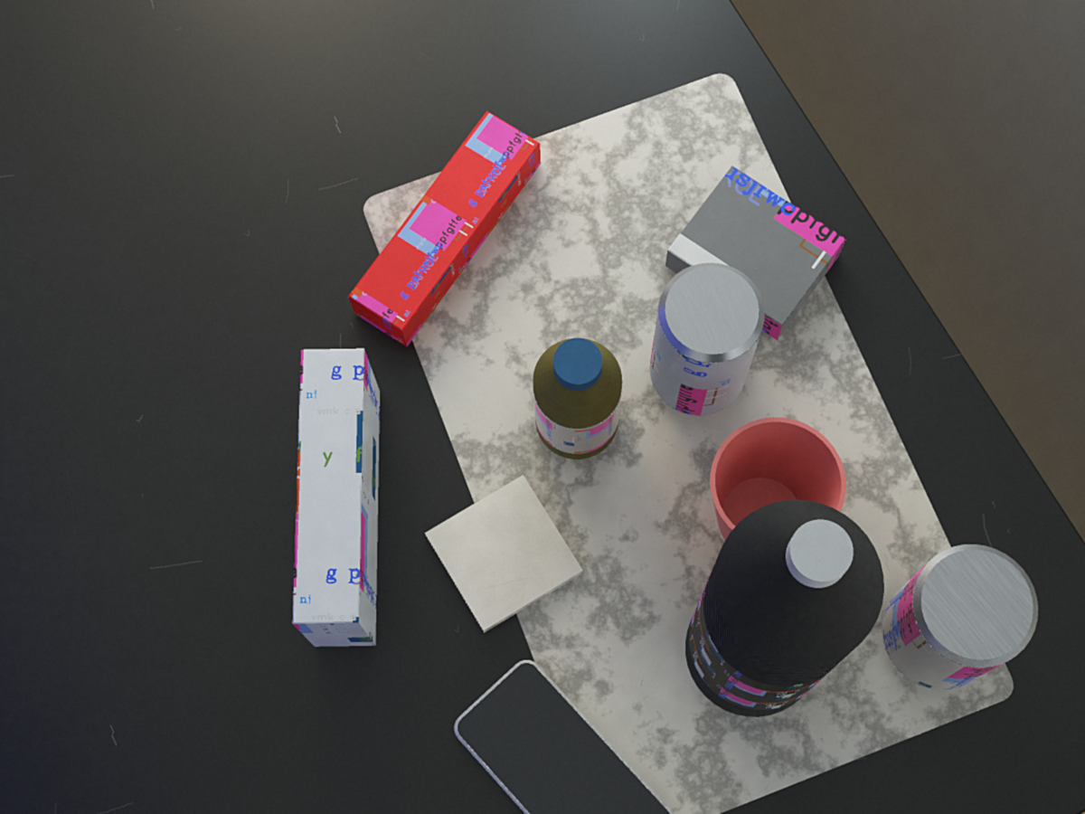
Distance of the bottle seen at [577, 398] from the lens, in centimeters? Format: JSON
Answer: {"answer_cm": 102.5}
The bottle seen at [577, 398] is how far from the can seen at [705, 337], in centimeters? Format: JSON
Answer: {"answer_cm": 8.8}
Give the depth of the can seen at [705, 337] relative to the camera. Give it in centimeters. Format: JSON
Answer: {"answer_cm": 101.7}
Range to the cup seen at [774, 469], in centimeters? Format: JSON
Answer: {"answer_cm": 109.7}
